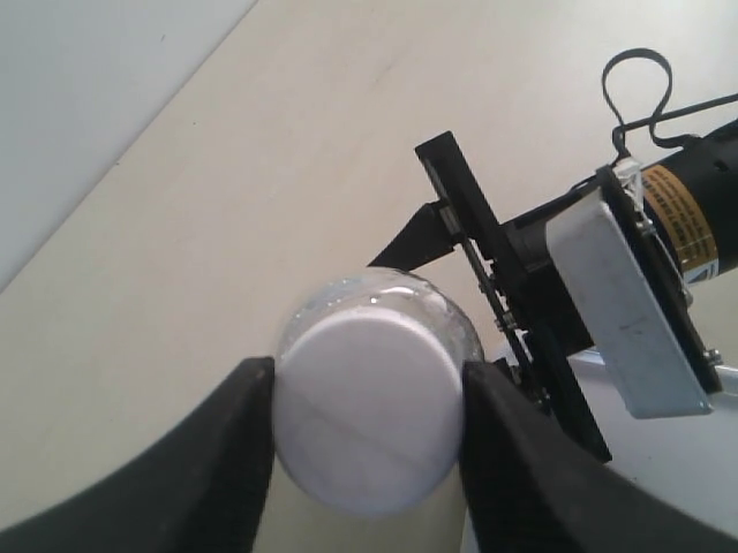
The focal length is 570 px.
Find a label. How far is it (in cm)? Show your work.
Position in the image: (675, 206)
Endpoints: (655, 166), (709, 278)
Size in pixels = √((709 − 655)² + (278 − 166)²) = 124 px
Actual size ≈ 5.1 cm
Depth = focal length × actual size ÷ size in pixels = 570 × 5.1 ÷ 124 = 23.4 cm
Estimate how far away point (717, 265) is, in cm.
23.1
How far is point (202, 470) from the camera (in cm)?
7.4
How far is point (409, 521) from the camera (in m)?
0.064
